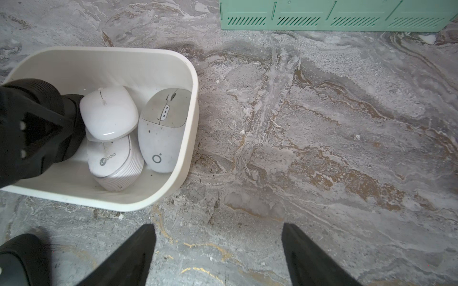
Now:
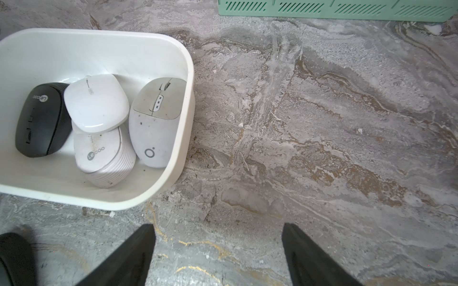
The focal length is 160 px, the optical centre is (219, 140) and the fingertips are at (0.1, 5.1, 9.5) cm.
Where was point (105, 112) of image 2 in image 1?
[116, 121]
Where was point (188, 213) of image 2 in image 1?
[193, 216]
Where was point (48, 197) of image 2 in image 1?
[62, 199]
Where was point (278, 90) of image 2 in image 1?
[277, 99]
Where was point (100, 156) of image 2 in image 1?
[111, 162]
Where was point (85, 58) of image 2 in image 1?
[98, 72]
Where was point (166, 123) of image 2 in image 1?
[172, 131]
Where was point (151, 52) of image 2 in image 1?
[159, 65]
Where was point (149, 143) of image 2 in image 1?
[156, 149]
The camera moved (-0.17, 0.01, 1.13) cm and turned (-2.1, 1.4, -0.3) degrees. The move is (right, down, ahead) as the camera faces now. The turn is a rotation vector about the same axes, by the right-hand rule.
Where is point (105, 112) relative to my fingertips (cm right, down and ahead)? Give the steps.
In image 1: (116, 121)
Lens distortion: small
With the camera's turn undone = (116, 121) rotated by (2.1, -1.4, 0.3) degrees = (110, 114)
Disparity in x = 110 - 105 = 5 px, too small to triangulate
Depth ≈ 17.4 cm
Right of the camera = (x - centre x) · depth / focal length = (105 - 219) · 17.4 / 160 = -12.4 cm
Down from the camera = (y - centre y) · depth / focal length = (112 - 140) · 17.4 / 160 = -3.0 cm
Offset = (right, down, depth) - fingertips = (-12.4, -3.0, 17.4) - (0.1, 5.1, 9.5) = (-12.5, -8.1, 7.9) cm
Between the fingers? no
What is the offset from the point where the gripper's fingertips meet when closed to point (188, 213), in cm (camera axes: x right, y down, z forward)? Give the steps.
In image 1: (193, 216)
Lens distortion: small
With the camera's turn undone = (193, 216) rotated by (2.1, -1.4, 0.3) degrees = (189, 209)
Disparity in y = 209 - 213 = -4 px, too small to triangulate
Depth ≈ 18.3 cm
Right of the camera ≈ -3.5 cm
Down from the camera ≈ 7.8 cm
Offset = (right, down, depth) - fingertips = (-3.5, 7.8, 18.3) - (0.1, 5.1, 9.5) = (-3.6, 2.7, 8.8) cm
Between the fingers? no
